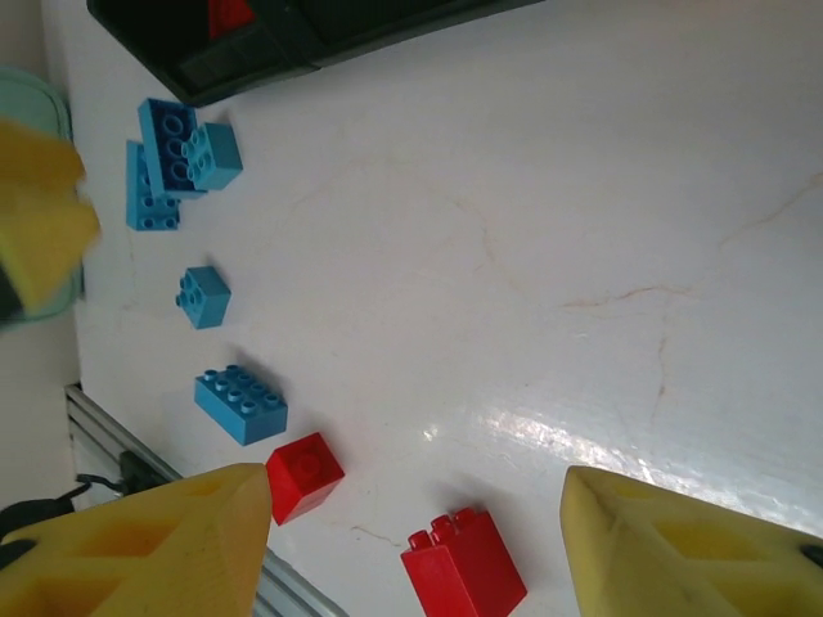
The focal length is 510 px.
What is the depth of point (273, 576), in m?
0.371
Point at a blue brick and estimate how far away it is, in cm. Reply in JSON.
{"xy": [250, 411], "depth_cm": 30.9}
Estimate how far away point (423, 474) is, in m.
0.251
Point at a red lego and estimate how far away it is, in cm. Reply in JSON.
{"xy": [461, 571], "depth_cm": 20.3}
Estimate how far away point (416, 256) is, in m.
0.236
